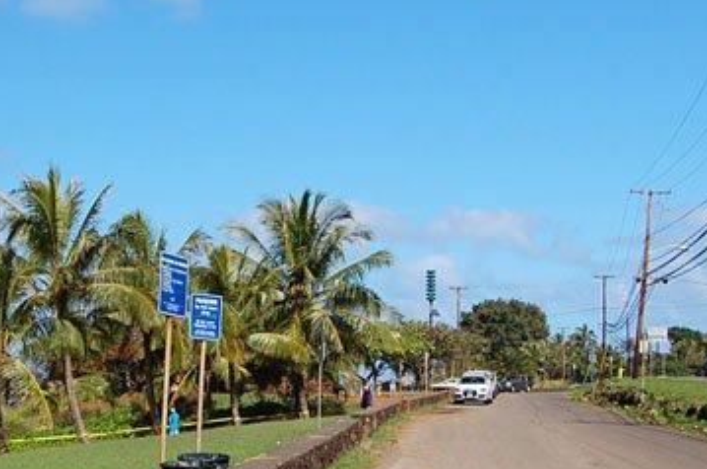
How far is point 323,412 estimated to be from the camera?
144 feet

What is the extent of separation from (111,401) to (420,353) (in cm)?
3458

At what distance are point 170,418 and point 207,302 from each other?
1322cm

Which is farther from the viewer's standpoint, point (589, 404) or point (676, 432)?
point (589, 404)

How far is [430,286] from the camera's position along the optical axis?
5498cm

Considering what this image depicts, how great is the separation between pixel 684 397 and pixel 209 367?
689 inches

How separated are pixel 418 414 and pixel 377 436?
1628 centimetres

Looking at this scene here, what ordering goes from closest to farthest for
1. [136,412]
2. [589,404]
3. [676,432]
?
1. [676,432]
2. [136,412]
3. [589,404]

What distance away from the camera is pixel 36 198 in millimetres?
31267

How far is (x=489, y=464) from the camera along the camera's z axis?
2176 cm

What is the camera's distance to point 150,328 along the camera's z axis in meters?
34.2

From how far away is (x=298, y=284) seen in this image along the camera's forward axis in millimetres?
41565

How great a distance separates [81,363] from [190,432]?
518 centimetres

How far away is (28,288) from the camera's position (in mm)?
30745

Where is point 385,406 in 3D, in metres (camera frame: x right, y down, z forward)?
(1.02, 5.65, 40.46)

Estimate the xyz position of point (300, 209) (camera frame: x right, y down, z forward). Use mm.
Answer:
(-1781, -788, 41364)

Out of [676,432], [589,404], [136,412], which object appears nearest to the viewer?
[676,432]

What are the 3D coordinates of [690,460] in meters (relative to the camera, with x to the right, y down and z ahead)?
(6.04, 4.07, 22.42)

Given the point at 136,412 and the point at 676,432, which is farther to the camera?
the point at 136,412

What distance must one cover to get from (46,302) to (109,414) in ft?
43.3

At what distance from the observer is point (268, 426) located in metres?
33.6

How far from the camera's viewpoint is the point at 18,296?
30.3 meters
